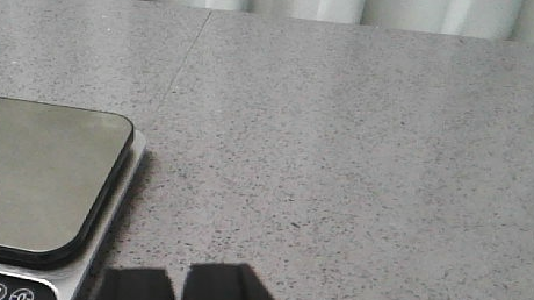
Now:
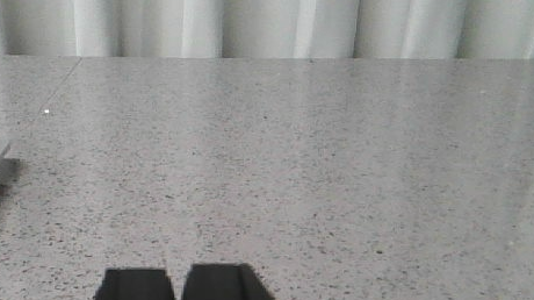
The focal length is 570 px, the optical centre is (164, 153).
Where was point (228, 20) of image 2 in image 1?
out of view
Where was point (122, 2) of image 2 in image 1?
out of view
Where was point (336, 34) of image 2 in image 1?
[496, 11]
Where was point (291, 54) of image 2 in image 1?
[440, 26]
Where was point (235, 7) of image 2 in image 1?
out of view
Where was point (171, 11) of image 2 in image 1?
out of view
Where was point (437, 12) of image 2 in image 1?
out of view
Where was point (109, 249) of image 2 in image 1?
hidden
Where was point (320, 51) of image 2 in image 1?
[474, 29]
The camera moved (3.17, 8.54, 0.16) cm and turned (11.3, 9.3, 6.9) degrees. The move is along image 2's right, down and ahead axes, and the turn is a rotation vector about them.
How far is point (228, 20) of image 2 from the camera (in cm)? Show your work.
In image 1: out of view, so can't triangulate
Depth by eye ≈ 70.6 cm
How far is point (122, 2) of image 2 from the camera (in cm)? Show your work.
In image 1: out of view, so can't triangulate
Depth by eye ≈ 70.4 cm
